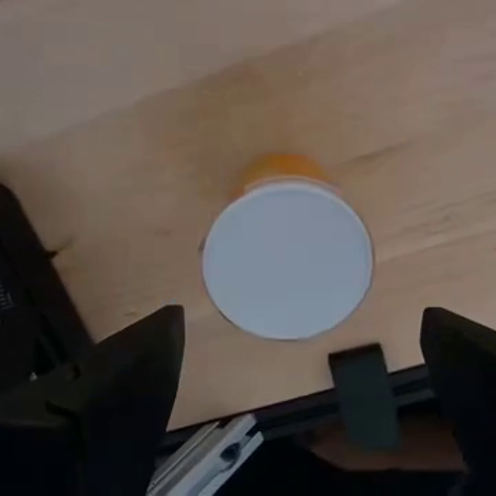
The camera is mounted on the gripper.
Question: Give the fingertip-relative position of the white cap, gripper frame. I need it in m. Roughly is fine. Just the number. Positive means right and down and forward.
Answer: -0.01, -0.02, +0.01

